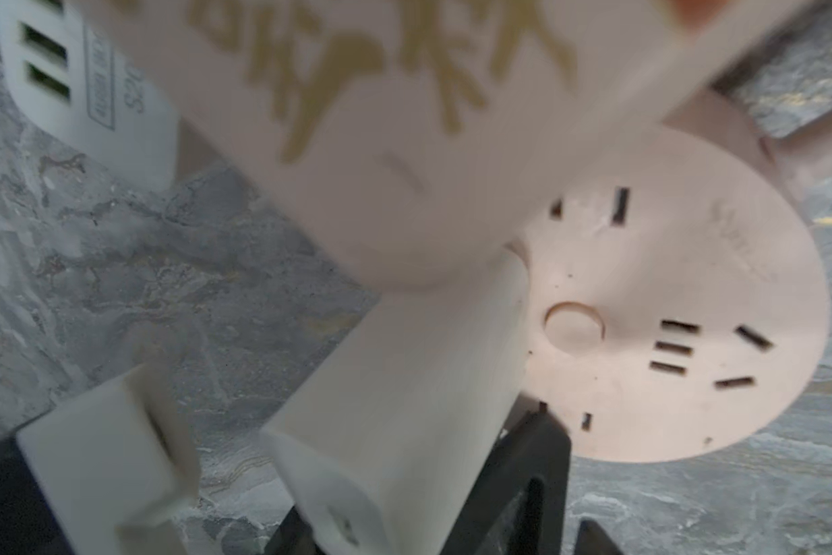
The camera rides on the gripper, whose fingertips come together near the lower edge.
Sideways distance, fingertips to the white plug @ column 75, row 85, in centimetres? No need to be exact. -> left: 9 centimetres
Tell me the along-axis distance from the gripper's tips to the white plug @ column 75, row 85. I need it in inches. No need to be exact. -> 2 inches
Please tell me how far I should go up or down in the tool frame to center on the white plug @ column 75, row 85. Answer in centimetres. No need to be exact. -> up: 8 centimetres
